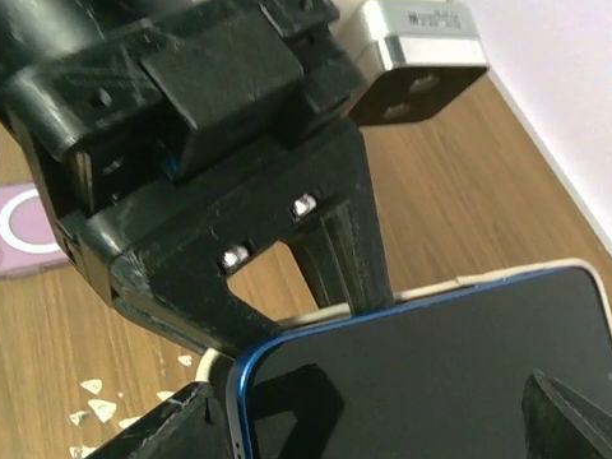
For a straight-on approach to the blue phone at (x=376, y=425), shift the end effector 0.1 centimeters to the right and 1.8 centimeters down.
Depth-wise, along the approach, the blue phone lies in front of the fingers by 1.3 centimeters.
